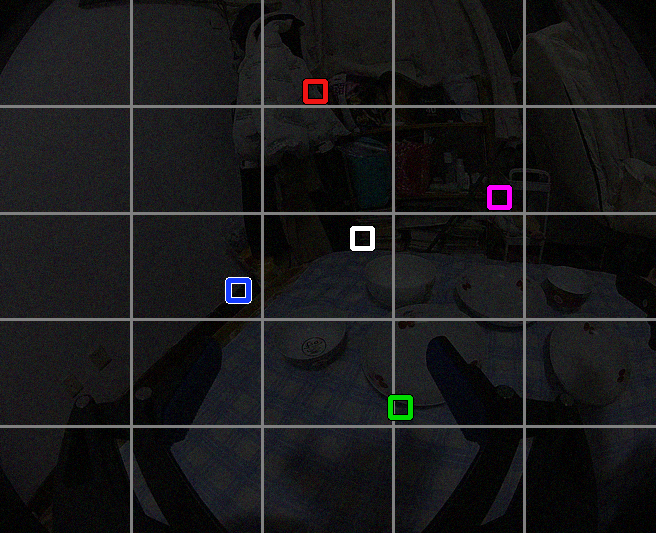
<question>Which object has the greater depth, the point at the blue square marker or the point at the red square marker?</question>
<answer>point at the blue square marker</answer>
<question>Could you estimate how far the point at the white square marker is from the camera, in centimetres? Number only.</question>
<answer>126.7</answer>
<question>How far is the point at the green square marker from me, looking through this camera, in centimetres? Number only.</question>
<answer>28.2</answer>
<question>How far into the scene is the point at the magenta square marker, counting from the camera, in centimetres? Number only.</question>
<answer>93.1</answer>
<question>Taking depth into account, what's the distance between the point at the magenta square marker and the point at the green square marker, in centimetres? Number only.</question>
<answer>108.7</answer>
